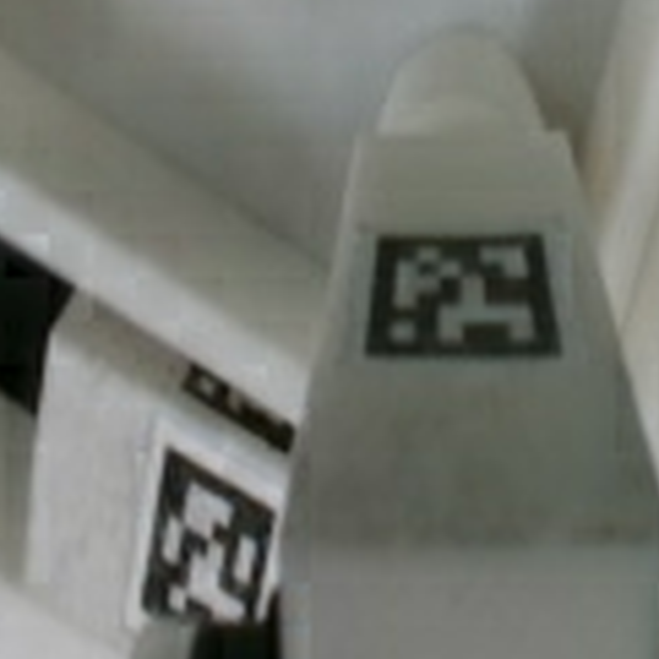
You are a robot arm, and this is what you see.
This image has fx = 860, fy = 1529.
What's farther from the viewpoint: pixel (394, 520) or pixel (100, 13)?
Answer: pixel (100, 13)
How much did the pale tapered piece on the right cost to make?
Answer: I can't tell its cost from a photo.
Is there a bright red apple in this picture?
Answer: No, there's no red apple in view.
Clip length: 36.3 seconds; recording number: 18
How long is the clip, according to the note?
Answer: The note says the clip is 36.3 seconds long.
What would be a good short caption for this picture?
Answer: Pale parts with black-and-white square markers
